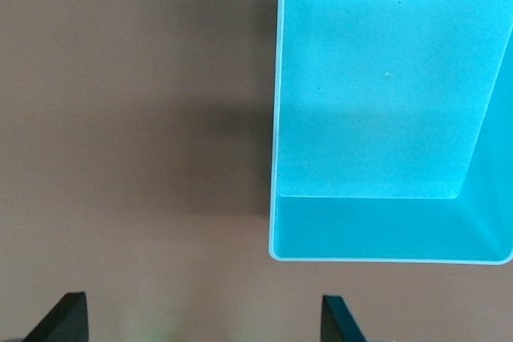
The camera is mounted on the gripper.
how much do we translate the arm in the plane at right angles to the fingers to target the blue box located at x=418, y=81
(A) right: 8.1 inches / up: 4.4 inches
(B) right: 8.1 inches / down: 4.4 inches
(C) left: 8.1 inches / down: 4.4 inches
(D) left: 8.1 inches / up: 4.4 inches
(A)
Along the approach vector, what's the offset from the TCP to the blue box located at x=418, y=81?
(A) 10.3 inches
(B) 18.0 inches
(A)
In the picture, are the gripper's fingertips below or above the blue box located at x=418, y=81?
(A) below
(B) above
(A)
